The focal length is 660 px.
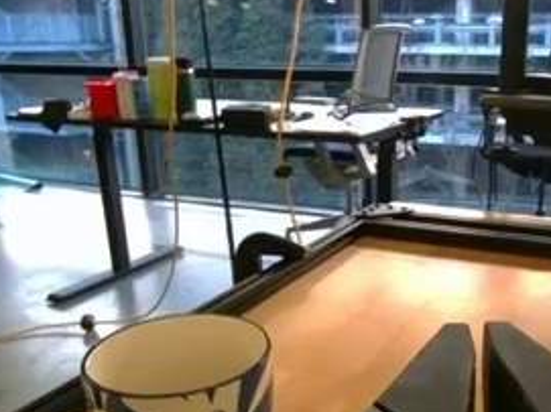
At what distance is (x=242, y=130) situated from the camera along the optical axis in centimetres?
250.5

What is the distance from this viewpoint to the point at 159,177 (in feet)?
13.44

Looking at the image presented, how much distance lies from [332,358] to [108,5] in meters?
3.81

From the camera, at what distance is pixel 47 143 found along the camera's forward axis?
458.8 centimetres

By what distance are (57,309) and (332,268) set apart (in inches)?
103.38

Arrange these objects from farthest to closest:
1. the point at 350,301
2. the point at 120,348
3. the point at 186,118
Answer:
the point at 186,118 → the point at 350,301 → the point at 120,348

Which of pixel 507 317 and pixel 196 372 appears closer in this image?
pixel 196 372

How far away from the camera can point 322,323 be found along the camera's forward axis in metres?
0.60

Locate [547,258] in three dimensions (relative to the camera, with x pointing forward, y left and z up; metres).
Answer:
(0.730, -0.320, -0.062)

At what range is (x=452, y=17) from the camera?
3.03 metres

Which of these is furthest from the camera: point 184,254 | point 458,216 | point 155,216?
point 155,216

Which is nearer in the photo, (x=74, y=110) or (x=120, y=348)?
(x=120, y=348)

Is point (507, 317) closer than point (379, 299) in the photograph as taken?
Yes

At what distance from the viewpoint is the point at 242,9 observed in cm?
355.4

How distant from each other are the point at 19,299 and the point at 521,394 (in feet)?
11.35

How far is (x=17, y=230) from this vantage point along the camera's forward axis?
14.333 feet

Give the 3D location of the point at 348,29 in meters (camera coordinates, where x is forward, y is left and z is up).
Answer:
(3.319, -0.376, 0.879)

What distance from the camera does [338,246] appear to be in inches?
31.38

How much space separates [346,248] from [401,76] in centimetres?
256.8

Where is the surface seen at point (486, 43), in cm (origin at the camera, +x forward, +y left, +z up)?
(297.2, -98.3, 76.1)

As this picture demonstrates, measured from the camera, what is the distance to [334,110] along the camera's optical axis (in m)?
2.67

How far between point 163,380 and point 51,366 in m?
2.45

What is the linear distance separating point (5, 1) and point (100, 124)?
2.06 m
